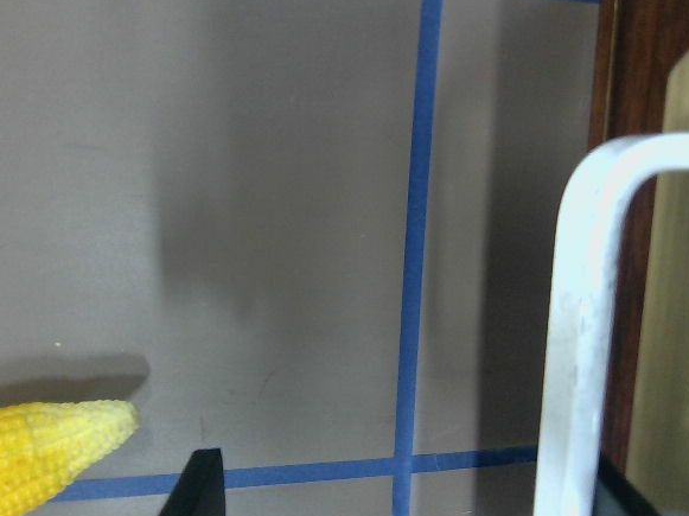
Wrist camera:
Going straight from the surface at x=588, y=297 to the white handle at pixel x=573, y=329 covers 0.9cm.
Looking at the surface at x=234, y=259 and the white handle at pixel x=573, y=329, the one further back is the surface at x=234, y=259.
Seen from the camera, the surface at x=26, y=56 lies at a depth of 22.0cm.
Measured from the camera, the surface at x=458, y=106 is 26.2cm away.
